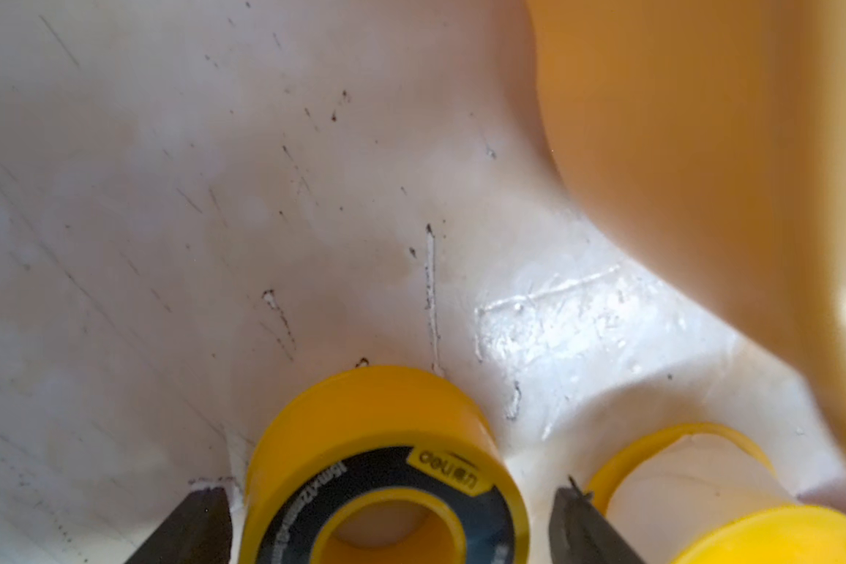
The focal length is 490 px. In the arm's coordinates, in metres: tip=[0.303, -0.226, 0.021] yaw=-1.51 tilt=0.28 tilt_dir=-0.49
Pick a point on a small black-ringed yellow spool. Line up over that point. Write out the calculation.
Small black-ringed yellow spool: at (384, 535)
Spot straight below the gripper: (376, 523)
Offset right in the image: about 0.002 m
Offset up in the image: about -0.004 m
Image right, in the arm's axes = (cos(yaw), sin(yaw)) = (cos(-1.51), sin(-1.51)) = (0.061, -0.998)
Image up, in the arm's axes = (-sin(yaw), cos(yaw)) = (0.998, 0.061)
Move = offset right * image right + offset up * image up = 0.002 * (0.061, -0.998) + (-0.004) * (0.998, 0.061) = (-0.004, -0.002) m
Goal = tip + move = (0.303, -0.226) + (-0.004, -0.002) = (0.299, -0.228) m
Length of the move = sqrt((-0.004)^2 + (-0.002)^2) = 0.004 m
Lined up already (within 0.02 m)? 0.004 < 0.02, so yes
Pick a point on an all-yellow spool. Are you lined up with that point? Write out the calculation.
All-yellow spool: at (735, 544)
Spot straight below the gripper: (376, 523)
Offset right in the image: about 0.061 m
Offset up in the image: about 0.002 m
Image right, in the arm's axes = (cos(yaw), sin(yaw)) = (cos(-1.51), sin(-1.51)) = (0.061, -0.998)
Image up, in the arm's axes = (-sin(yaw), cos(yaw)) = (0.998, 0.061)
Move = offset right * image right + offset up * image up = 0.061 * (0.061, -0.998) + 0.002 * (0.998, 0.061) = (0.006, -0.061) m
Goal = tip + move = (0.303, -0.226) + (0.006, -0.061) = (0.309, -0.287) m
Length of the move = sqrt(0.006^2 + (-0.061)^2) = 0.061 m
Lined up (within 0.02 m)? 0.061 >= 0.02, so no
